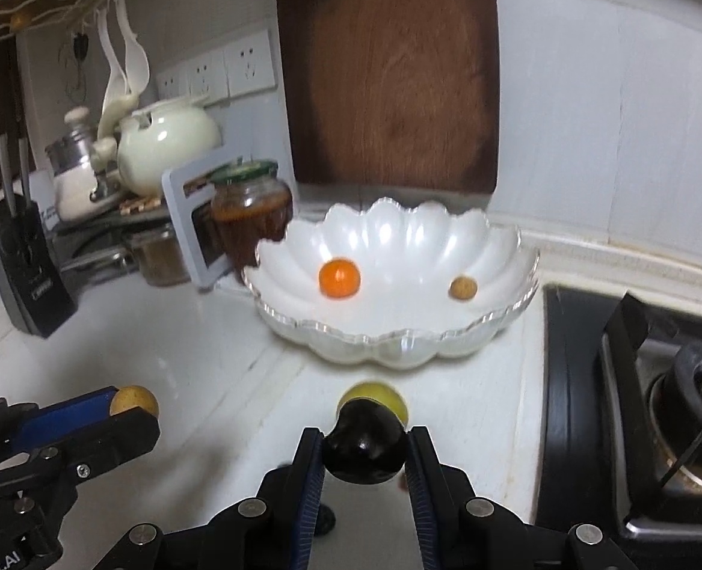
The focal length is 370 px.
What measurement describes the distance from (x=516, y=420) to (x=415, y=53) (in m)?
0.383

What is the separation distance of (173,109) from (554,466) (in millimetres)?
563

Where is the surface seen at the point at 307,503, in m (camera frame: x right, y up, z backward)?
(-0.011, -0.053, -0.079)

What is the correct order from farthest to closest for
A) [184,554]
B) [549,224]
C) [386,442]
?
[549,224] > [386,442] > [184,554]

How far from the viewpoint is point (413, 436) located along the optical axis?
110 mm

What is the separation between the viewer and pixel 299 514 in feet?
0.240

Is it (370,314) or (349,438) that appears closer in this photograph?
(349,438)

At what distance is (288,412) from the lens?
277mm

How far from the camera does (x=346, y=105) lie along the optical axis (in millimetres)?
421

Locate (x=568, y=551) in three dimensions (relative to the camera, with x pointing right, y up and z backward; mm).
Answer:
(46, -55, -53)

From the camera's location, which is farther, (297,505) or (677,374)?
(677,374)

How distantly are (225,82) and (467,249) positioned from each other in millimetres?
429

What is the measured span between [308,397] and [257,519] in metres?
0.225

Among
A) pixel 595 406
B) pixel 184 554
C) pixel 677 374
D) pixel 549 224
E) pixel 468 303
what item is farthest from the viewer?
pixel 549 224

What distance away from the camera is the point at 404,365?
0.275m

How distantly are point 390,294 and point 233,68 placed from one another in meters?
0.411

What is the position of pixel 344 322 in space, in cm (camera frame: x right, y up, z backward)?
(-0.6, -3.6, -35.9)

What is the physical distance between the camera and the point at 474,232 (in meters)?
0.421

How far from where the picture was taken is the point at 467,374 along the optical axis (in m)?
0.291

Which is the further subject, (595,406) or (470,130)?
(470,130)

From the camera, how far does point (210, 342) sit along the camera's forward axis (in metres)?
0.371

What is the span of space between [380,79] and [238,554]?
1.466 feet

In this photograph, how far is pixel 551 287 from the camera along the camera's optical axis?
1.268 ft
